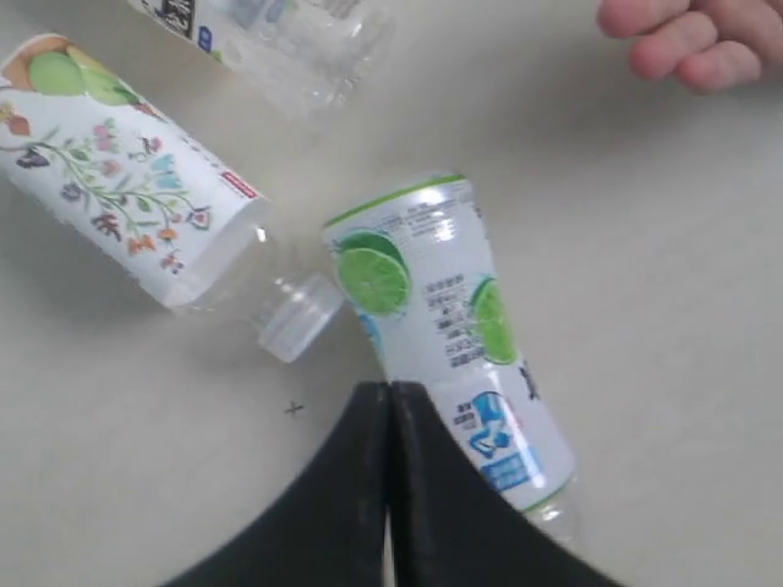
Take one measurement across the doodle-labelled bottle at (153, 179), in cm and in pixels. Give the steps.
Real size ≈ 5.7 cm
Edge pixels: (99, 246), (188, 137)
Size in pixels = √((188 - 99)² + (246 - 137)²) = 141 px
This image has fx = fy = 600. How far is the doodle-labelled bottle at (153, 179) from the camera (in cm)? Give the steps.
Depth = focal length × real size / size in pixels = 600 × 5.7 / 141 = 24.3 cm
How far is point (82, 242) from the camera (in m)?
0.303
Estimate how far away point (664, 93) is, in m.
0.307
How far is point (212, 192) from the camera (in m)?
0.245
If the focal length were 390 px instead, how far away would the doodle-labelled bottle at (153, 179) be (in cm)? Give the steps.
Depth = focal length × real size / size in pixels = 390 × 5.7 / 141 = 15.8 cm
